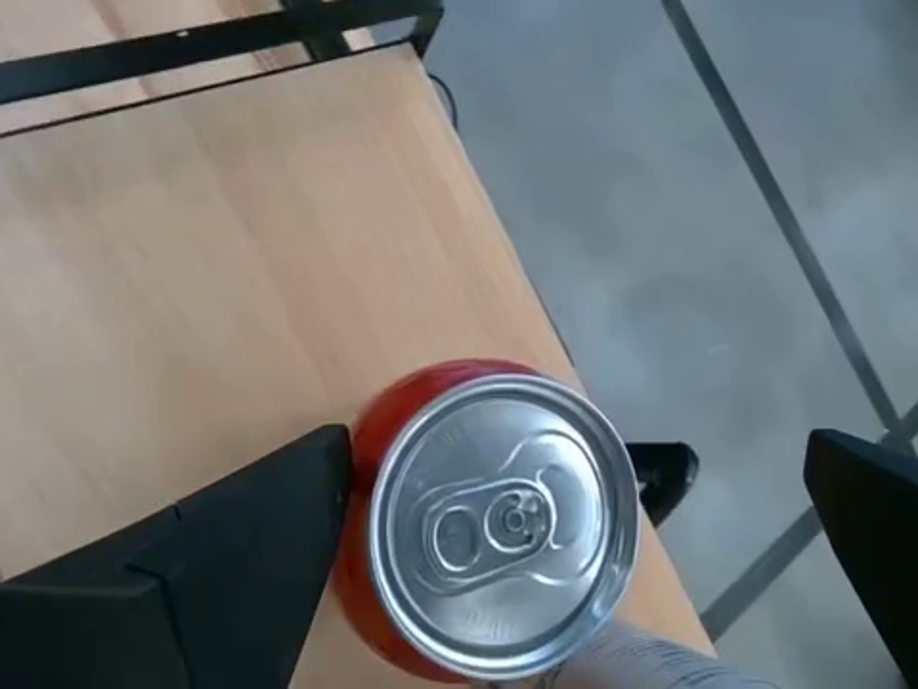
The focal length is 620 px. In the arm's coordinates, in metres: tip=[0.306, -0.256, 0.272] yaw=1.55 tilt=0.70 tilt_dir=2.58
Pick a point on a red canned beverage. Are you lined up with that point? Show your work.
Red canned beverage: pixel (496, 527)
Where the gripper would land if lowered straight down: (571, 452)
Gap right in the picture: about -0.015 m
Gap up in the picture: about -0.014 m
Picture right, in the arm's axes = (cos(yaw), sin(yaw)) = (cos(1.55), sin(1.55)) = (0.021, 1.000)
Picture up, in the arm's axes = (-sin(yaw), cos(yaw)) = (-1.000, 0.021)
Move = gap right * picture right + gap up * picture up = -0.015 * (0.021, 1.000) + (-0.014) * (-1.000, 0.021) = (0.014, -0.015) m
Goal = tip + move = (0.306, -0.256) + (0.014, -0.015) = (0.320, -0.271) m
Distance to move = sqrt(0.014^2 + (-0.015)^2) = 0.021 m
Lined up (within 0.02 m)? 0.021 >= 0.02, so no
